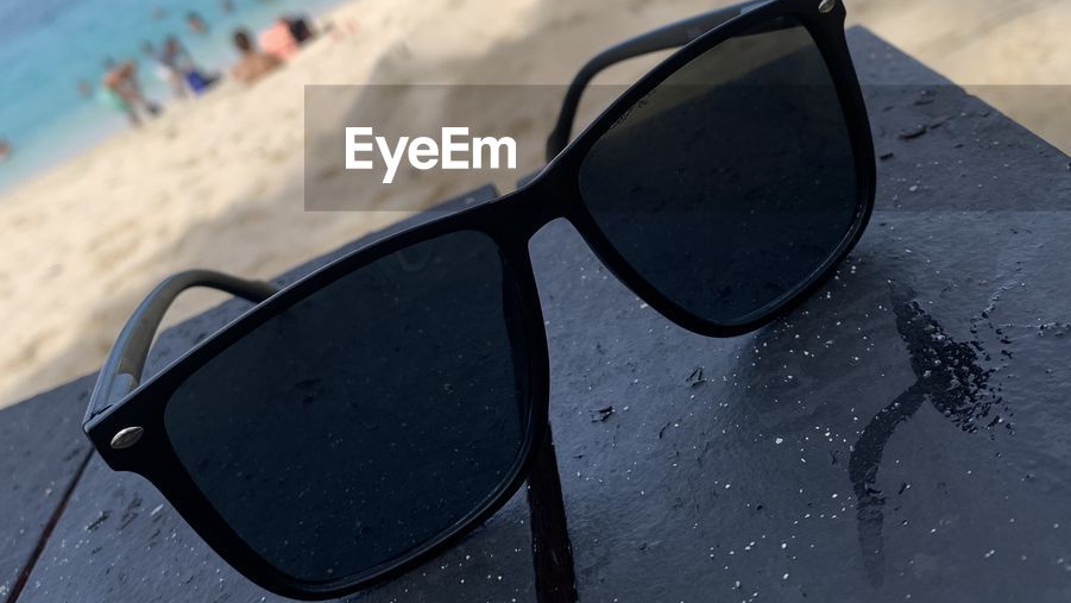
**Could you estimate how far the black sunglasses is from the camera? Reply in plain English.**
Approximately 22.2 centimeters.

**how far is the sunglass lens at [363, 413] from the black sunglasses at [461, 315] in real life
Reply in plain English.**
approx 2.2 centimeters

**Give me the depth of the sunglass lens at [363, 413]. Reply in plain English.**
It's 21.4 centimeters away.

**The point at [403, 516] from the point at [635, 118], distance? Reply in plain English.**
roughly 7.3 centimeters

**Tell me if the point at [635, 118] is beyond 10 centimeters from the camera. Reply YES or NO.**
YES

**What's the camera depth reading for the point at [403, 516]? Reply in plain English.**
The camera is 20.8 centimeters from the point at [403, 516].

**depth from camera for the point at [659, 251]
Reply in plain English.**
The depth is 22.7 centimeters.

